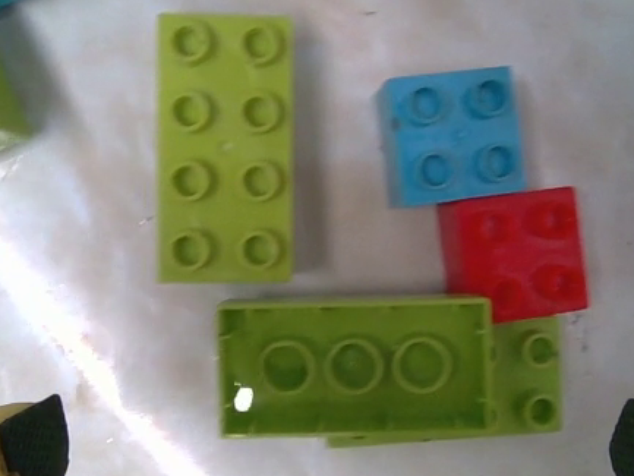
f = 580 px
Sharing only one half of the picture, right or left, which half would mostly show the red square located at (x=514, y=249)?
right

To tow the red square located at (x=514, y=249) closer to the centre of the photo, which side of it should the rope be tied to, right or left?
left

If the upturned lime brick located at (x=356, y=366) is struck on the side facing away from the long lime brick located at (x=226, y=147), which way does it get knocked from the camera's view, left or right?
left

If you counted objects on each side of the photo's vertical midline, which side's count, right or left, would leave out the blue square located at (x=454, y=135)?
left

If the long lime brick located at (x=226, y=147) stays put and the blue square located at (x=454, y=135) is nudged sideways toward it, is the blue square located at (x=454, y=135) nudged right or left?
left

